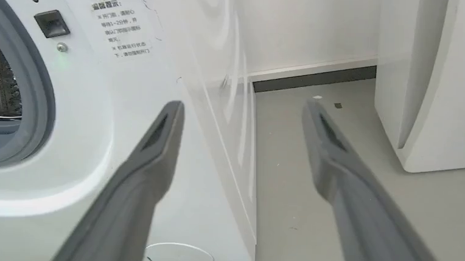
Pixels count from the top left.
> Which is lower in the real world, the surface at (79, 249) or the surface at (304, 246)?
surface at (304, 246)
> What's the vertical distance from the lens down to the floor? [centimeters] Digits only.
56.3
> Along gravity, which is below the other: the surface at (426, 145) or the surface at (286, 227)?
surface at (286, 227)
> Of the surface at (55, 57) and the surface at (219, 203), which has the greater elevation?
surface at (55, 57)
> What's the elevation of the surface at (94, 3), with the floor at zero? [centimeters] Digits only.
50.2
